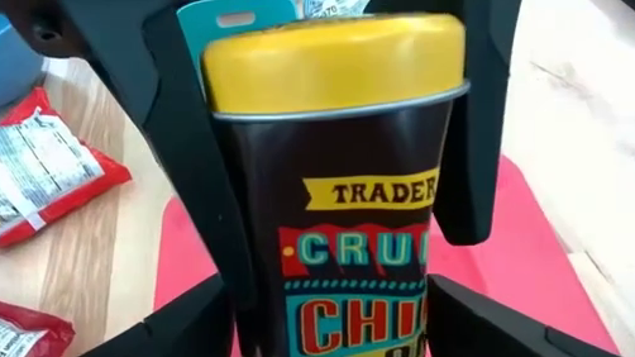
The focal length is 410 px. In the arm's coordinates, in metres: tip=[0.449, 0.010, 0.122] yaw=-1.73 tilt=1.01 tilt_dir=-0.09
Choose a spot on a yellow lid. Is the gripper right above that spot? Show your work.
Yellow lid: pixel (335, 68)
Going straight down, the gripper lands at: (332, 290)
Gap right in the picture ≈ 0.002 m
Gap up in the picture ≈ 0.001 m
Picture right, in the arm's axes = (cos(yaw), sin(yaw)) = (cos(-1.73), sin(-1.73)) = (-0.159, -0.987)
Picture up, in the arm's axes = (-sin(yaw), cos(yaw)) = (0.987, -0.159)
Move = gap right * picture right + gap up * picture up = 0.002 * (-0.159, -0.987) + 0.001 * (0.987, -0.159) = (0.001, -0.002) m
New position = tip + move = (0.449, 0.010) + (0.001, -0.002) = (0.450, 0.008) m
Distance to move = sqrt(0.001^2 + (-0.002)^2) = 0.002 m
Lined up (within 0.02 m)? 0.002 < 0.02, so yes
